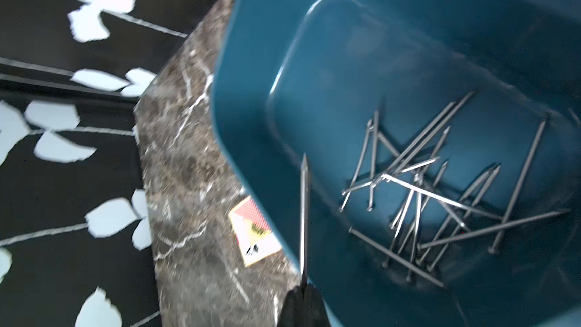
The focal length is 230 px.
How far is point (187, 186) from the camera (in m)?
0.40
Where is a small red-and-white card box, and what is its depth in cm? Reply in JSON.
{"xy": [255, 236], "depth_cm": 25.3}
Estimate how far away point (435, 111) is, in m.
0.15
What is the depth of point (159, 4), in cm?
33.9
